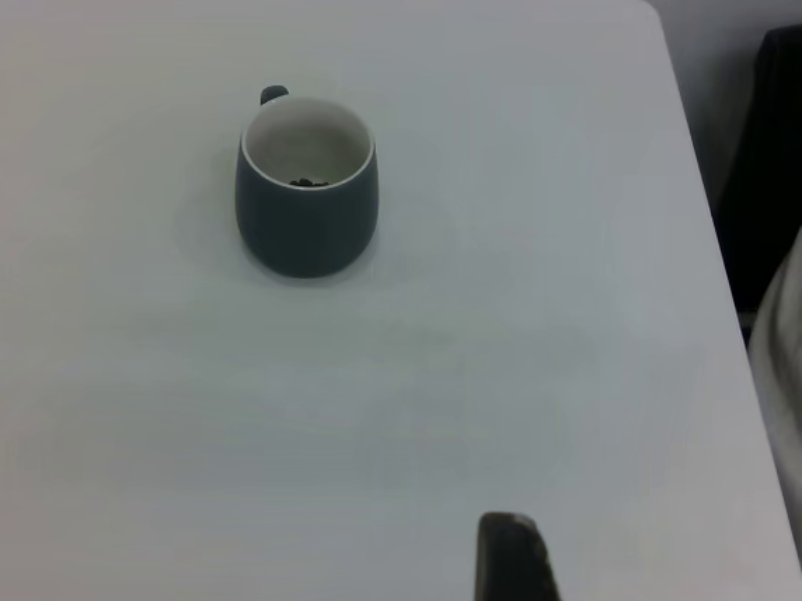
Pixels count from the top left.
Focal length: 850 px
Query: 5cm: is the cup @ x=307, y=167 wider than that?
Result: Yes
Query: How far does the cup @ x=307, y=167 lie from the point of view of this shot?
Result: Approx. 574mm
